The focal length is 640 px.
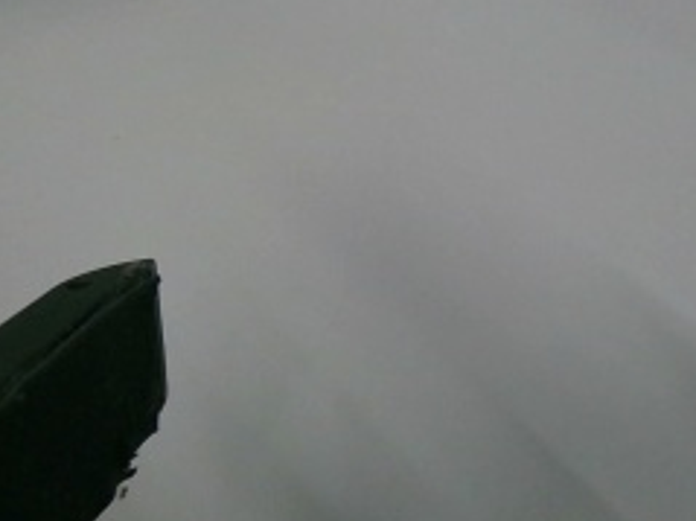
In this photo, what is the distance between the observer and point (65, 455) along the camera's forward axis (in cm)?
6.8

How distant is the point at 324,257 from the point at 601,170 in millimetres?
80

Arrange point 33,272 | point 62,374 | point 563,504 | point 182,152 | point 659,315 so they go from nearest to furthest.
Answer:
1. point 62,374
2. point 563,504
3. point 659,315
4. point 33,272
5. point 182,152

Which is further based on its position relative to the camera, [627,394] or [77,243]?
[77,243]

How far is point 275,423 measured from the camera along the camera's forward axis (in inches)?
5.33

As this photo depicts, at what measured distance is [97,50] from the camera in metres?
0.216

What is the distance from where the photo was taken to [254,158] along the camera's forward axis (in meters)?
0.182

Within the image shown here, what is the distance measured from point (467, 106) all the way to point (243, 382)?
0.344 feet

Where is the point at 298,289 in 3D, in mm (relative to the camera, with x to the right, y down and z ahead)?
(-11, 7, 155)

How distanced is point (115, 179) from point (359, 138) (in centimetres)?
6.9

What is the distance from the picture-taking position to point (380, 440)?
0.430 feet

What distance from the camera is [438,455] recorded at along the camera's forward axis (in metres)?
0.128

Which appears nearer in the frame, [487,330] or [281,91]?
[487,330]

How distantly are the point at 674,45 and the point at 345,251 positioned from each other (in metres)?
0.135

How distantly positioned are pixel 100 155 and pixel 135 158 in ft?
0.034

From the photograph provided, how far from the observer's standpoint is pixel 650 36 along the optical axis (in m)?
0.202

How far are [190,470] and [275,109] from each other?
108 millimetres

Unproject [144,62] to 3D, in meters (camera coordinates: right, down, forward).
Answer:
(-0.066, -0.065, 0.211)

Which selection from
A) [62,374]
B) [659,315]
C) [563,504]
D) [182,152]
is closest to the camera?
[62,374]

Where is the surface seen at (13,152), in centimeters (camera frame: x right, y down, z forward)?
(-9.6, -3.1, 19.0)

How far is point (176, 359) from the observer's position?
14.6 cm

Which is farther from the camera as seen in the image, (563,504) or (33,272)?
(33,272)

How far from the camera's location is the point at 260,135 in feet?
0.613
